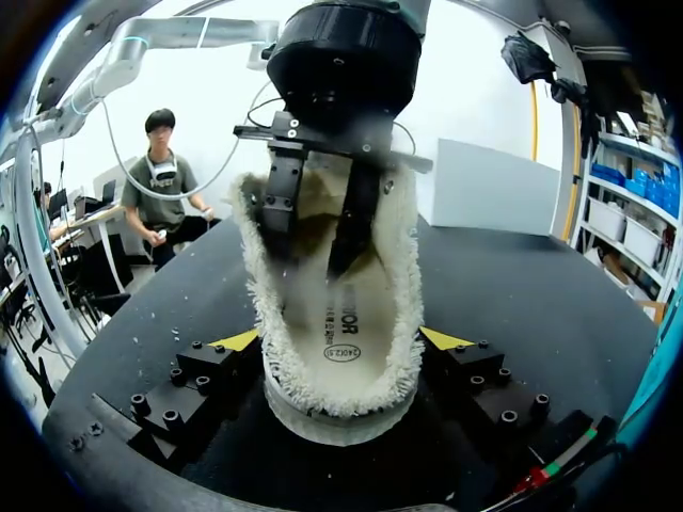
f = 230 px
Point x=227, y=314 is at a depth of 15.1 cm.
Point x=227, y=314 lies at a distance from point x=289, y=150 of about 12.5 cm.
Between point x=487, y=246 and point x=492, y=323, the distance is 16.8 cm.
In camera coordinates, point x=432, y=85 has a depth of 117.4 cm.
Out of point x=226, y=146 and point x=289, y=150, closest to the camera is point x=289, y=150.
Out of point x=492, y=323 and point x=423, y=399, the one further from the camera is point x=492, y=323.
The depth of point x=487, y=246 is 26.7 cm.
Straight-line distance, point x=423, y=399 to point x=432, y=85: 176.1 cm.
